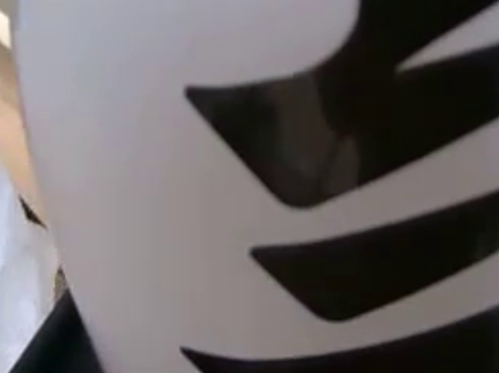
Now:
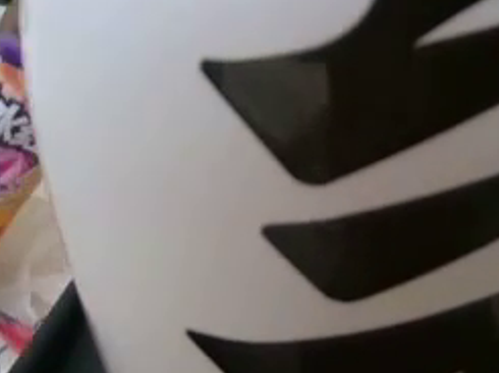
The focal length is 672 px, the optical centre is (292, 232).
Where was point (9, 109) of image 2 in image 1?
out of view
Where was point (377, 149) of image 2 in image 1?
moved
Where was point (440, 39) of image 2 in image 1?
moved
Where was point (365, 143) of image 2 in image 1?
moved
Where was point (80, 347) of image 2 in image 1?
on the gripper
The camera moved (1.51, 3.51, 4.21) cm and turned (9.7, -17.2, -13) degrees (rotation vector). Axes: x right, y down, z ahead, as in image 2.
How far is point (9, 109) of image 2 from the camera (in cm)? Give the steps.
In image 1: out of view, so can't triangulate
Estimated depth ≈ 30.0 cm
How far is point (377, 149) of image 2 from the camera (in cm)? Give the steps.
In image 1: it moved, so can't triangulate
Estimated depth ≈ 5.0 cm
